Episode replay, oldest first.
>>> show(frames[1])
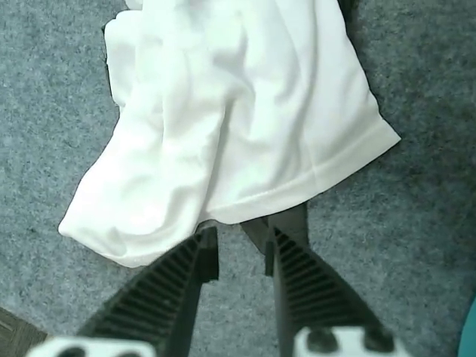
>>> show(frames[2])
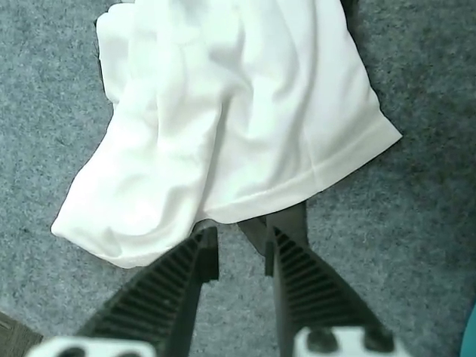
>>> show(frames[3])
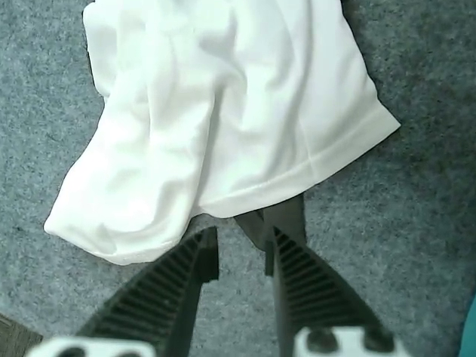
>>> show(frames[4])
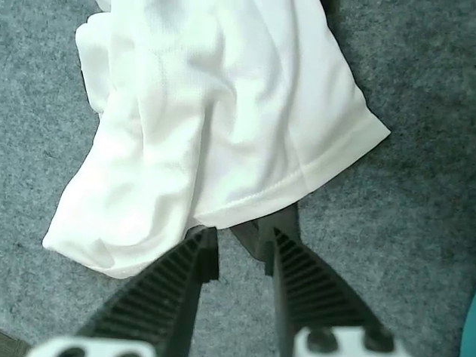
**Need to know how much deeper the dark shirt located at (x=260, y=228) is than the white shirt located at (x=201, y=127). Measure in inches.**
1.3 inches

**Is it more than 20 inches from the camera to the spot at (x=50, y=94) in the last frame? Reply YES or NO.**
NO

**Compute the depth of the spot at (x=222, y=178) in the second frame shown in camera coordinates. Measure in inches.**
8.9 inches

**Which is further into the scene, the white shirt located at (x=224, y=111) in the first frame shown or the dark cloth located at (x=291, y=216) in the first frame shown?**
The dark cloth

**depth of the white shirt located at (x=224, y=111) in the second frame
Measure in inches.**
8.0 inches

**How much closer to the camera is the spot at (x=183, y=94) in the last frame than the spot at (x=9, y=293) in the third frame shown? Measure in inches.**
3.7 inches

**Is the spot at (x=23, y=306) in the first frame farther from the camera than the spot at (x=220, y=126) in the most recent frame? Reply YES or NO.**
YES

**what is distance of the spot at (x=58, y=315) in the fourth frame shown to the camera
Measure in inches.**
10.9 inches

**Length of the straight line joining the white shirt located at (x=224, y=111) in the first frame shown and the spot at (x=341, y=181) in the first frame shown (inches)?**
3.9 inches

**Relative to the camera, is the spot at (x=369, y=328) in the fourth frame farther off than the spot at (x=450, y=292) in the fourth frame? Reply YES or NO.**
NO

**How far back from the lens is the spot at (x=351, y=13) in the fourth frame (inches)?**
8.8 inches

